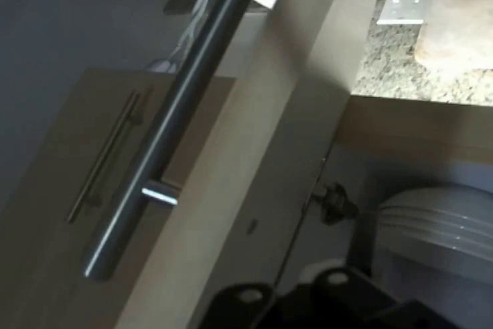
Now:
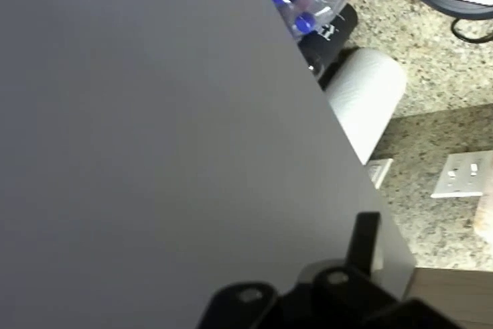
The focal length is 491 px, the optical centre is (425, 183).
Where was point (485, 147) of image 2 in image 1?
out of view
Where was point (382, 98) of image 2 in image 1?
out of view
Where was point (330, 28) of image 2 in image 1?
out of view
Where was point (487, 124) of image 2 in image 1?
out of view
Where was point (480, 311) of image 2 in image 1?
[404, 130]
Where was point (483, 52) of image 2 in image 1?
out of view
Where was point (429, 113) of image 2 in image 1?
out of view
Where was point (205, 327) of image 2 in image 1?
on the gripper
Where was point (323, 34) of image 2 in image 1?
out of view
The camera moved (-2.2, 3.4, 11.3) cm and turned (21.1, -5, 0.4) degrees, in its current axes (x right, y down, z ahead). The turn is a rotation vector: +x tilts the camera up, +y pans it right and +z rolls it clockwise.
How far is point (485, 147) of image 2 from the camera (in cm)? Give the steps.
Match in image 1: out of view, so can't triangulate
Depth ≈ 99.9 cm
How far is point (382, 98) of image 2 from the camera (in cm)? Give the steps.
Match in image 1: out of view, so can't triangulate
Depth ≈ 105.7 cm
